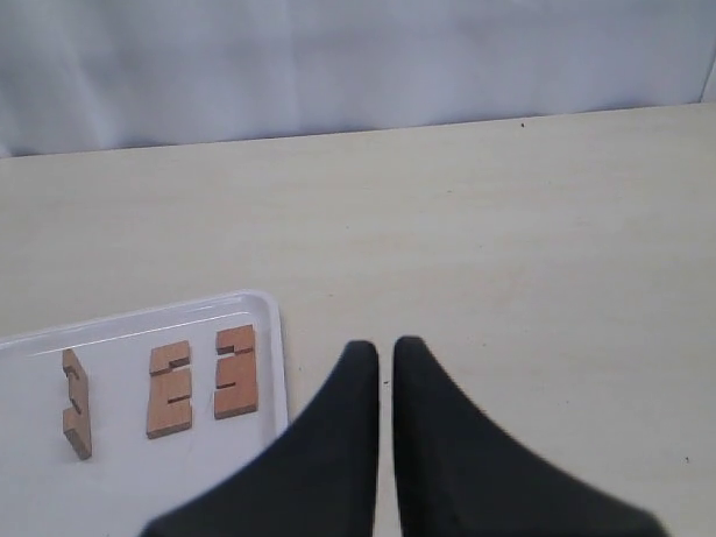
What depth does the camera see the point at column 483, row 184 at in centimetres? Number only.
56.2

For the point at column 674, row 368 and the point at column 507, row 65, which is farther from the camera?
point at column 507, row 65

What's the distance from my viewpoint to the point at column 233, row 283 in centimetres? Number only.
47.0

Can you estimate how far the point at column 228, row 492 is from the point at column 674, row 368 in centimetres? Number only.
35.7

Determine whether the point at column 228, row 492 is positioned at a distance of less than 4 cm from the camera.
No

